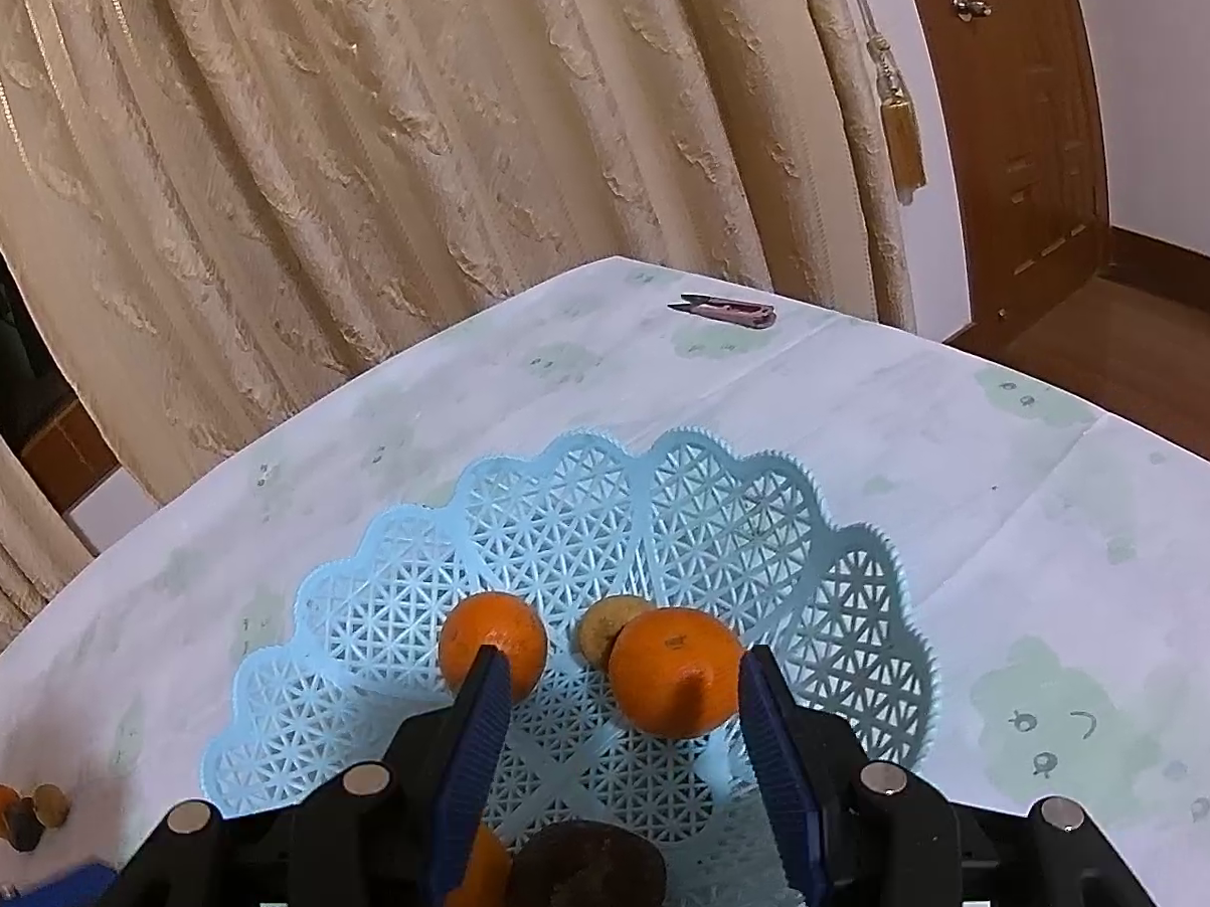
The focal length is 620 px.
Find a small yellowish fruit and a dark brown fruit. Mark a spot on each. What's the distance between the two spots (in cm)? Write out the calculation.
Small yellowish fruit: pixel (601, 628), depth ≈ 19.2 cm
Dark brown fruit: pixel (586, 895), depth ≈ 12.7 cm
Difference in the image plane ≈ 5.4 cm
Depth difference = 19.2 - 12.7 = 6.5 cm
Total distance = √(difference in the image plane² + depth difference²) = √(5.4² + 6.5²) = 8.5 cm
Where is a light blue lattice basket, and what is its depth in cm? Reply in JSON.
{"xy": [727, 513], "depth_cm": 19.4}
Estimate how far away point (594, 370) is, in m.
0.398
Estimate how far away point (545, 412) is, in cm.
37.5
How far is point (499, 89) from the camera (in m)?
0.662
